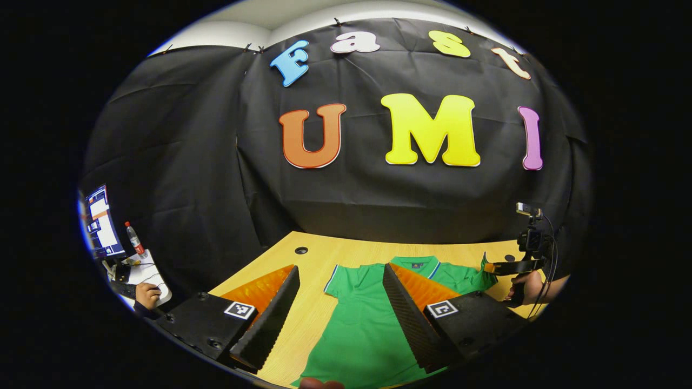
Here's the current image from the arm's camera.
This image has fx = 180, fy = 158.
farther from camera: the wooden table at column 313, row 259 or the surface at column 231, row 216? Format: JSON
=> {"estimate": "surface at column 231, row 216"}
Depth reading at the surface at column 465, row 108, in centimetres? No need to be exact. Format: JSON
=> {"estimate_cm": 40}
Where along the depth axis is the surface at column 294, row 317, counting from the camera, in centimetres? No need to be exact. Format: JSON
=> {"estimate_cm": 30}
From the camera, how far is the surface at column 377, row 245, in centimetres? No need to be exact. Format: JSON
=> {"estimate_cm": 62}
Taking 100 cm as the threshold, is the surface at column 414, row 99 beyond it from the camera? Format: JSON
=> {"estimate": false}
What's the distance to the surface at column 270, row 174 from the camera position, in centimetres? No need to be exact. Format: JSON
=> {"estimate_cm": 71}
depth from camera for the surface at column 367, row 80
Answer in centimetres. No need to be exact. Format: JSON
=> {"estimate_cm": 50}
